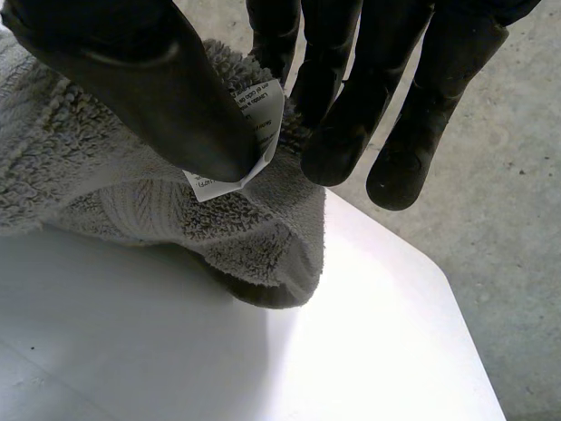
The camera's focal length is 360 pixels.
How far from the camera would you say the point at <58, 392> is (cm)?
That's 15.8 cm.
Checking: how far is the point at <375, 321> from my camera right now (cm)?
I'd estimate 36.1 cm.
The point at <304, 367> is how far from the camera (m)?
0.254 m, roughly.
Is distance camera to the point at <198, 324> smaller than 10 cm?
no
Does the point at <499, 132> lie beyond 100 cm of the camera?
no
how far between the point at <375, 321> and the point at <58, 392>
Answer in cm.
About 28.3 cm.
